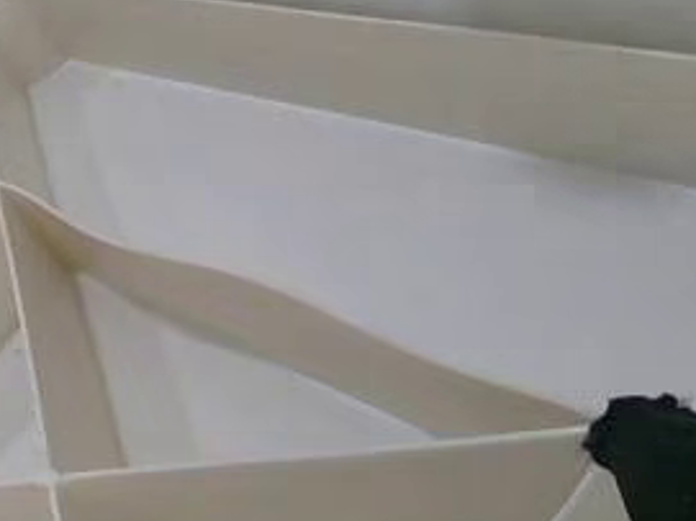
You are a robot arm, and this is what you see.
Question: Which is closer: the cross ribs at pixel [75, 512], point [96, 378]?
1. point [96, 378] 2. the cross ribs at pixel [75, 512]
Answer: 2

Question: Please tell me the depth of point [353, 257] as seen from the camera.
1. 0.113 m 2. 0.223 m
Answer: 2

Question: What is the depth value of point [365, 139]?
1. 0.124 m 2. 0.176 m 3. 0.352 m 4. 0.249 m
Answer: 4

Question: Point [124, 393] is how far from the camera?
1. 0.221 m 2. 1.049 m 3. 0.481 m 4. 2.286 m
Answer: 1

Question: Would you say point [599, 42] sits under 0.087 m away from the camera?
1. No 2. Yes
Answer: 1

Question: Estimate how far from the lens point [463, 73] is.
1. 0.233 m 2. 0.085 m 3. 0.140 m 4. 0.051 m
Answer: 1

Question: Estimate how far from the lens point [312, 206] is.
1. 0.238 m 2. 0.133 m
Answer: 1

